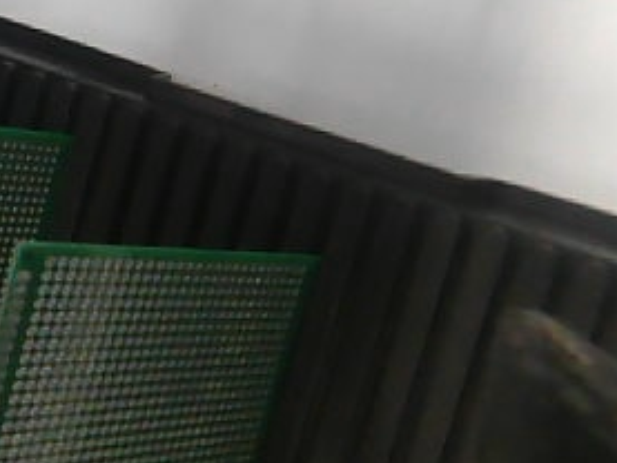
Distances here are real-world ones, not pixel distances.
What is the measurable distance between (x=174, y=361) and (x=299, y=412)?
1.46 inches

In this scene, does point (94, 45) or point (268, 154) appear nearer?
point (268, 154)

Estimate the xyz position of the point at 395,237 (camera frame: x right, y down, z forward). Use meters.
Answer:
(0.018, 0.001, 0.231)

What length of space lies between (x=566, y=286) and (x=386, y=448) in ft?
0.163

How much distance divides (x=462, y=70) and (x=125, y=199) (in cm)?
8.4

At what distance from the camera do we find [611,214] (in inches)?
9.83

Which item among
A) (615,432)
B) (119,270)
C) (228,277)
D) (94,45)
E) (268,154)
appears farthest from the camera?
(94,45)

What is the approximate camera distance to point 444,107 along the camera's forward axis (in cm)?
26.1

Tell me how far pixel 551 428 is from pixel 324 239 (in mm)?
135

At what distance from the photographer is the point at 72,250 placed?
18.6 cm

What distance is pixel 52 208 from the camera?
0.255 meters

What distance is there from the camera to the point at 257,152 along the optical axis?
24.1 cm

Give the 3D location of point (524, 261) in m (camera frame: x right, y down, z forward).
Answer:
(0.042, 0.006, 0.223)

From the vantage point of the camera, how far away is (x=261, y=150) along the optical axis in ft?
0.791

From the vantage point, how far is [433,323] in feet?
0.752

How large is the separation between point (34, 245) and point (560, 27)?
0.136m

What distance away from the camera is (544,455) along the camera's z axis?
0.104 meters

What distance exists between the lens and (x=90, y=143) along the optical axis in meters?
0.252

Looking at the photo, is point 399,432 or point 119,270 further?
point 399,432

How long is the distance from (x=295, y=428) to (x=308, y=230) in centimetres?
4.2

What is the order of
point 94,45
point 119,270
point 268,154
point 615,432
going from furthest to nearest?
1. point 94,45
2. point 268,154
3. point 119,270
4. point 615,432

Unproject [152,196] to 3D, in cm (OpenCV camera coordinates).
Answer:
(-3.5, -0.8, 24.8)

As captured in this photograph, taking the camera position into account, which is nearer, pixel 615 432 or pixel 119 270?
pixel 615 432
